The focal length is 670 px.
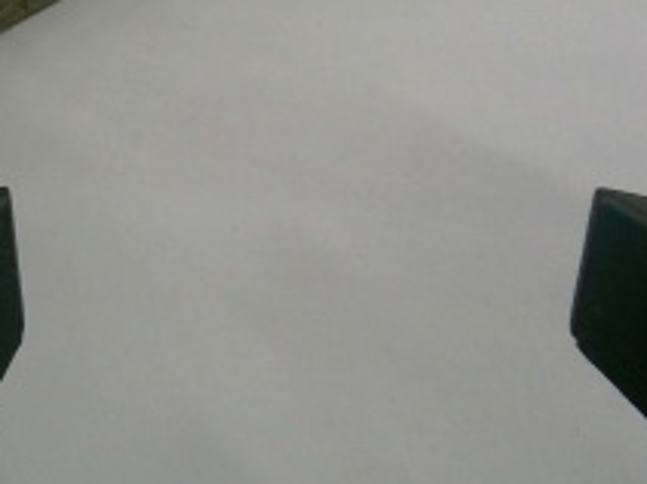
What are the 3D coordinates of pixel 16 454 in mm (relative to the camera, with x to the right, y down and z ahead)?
(-114, 80, 241)

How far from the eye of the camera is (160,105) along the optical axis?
343 millimetres

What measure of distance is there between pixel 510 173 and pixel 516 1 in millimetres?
123

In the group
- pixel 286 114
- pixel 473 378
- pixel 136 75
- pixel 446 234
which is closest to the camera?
pixel 473 378

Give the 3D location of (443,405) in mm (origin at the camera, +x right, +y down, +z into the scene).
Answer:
(41, 57, 245)

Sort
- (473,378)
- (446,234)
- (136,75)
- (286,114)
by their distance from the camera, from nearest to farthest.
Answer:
(473,378), (446,234), (286,114), (136,75)

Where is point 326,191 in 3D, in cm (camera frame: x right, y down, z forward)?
(0.1, -2.3, 30.3)

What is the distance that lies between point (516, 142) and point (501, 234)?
2.05 inches

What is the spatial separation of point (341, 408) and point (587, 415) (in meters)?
0.081

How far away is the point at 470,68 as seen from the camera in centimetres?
34.0

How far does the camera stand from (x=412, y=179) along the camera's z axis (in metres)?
0.303

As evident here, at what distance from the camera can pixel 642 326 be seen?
91mm

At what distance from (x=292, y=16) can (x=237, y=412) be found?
0.232 meters

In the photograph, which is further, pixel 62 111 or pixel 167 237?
pixel 62 111

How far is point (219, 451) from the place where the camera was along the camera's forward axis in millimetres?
239

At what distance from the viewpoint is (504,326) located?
261 mm

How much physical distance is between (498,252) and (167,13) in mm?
243

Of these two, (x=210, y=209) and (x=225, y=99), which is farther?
(x=225, y=99)

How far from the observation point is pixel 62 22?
391mm

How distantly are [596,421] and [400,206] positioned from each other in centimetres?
10.9

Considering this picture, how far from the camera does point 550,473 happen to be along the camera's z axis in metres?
0.231

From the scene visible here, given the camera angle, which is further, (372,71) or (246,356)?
(372,71)

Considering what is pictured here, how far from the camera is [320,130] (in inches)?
12.76
